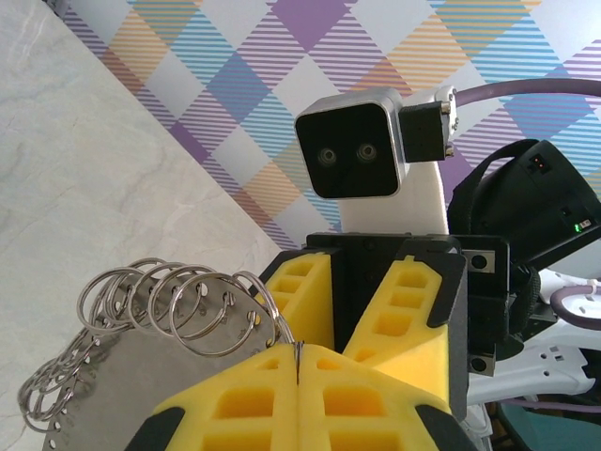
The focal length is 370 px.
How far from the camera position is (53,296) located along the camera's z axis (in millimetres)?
357

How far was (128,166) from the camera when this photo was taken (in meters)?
0.522

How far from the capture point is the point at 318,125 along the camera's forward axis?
6.07 inches

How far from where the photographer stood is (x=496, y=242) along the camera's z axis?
153mm

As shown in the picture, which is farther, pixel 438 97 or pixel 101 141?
pixel 101 141

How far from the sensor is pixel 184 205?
0.565m

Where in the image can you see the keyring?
(177,299)

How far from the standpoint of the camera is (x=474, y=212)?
0.217 metres

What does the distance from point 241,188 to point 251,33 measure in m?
0.279

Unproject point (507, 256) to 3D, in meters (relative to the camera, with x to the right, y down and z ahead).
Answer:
(0.087, 0.012, 0.151)

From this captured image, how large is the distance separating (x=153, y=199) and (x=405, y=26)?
17.75 inches

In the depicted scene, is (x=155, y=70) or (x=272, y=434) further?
(x=155, y=70)

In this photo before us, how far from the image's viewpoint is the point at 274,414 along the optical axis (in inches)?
2.44

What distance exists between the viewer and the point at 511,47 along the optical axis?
528mm

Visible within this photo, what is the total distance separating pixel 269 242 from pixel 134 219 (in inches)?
10.08

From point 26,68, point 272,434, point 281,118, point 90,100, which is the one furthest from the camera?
point 281,118

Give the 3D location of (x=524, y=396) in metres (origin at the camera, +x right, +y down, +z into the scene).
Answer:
(0.263, 0.196, 0.419)

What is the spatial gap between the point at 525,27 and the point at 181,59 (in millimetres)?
543
